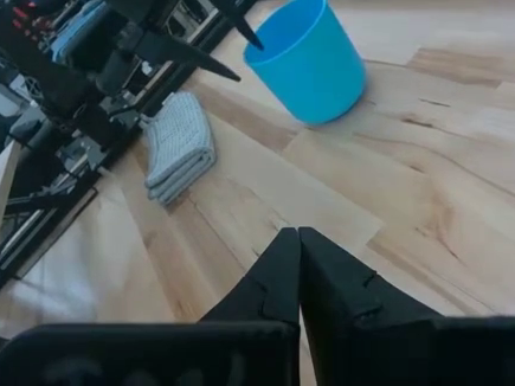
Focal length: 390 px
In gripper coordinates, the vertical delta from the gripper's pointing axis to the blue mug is 2.9cm up.
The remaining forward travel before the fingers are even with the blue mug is 23.3cm.
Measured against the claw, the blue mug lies right.
